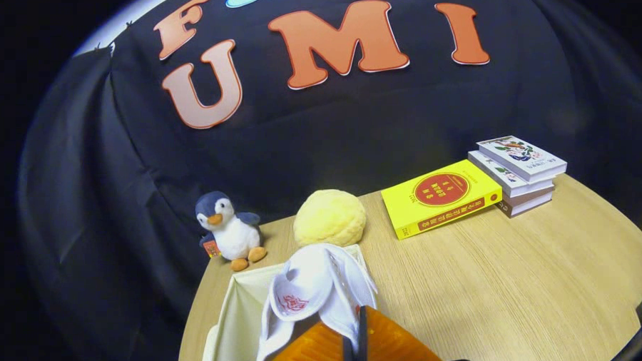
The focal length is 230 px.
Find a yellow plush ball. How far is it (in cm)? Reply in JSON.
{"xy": [329, 217], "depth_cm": 46.4}
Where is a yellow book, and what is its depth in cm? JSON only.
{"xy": [441, 196], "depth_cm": 50.2}
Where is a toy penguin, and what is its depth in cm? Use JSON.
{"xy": [228, 229], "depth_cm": 52.2}
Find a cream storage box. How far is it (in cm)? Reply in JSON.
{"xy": [240, 316], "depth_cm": 27.1}
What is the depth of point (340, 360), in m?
0.083
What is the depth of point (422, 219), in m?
0.473
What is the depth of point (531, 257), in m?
0.347
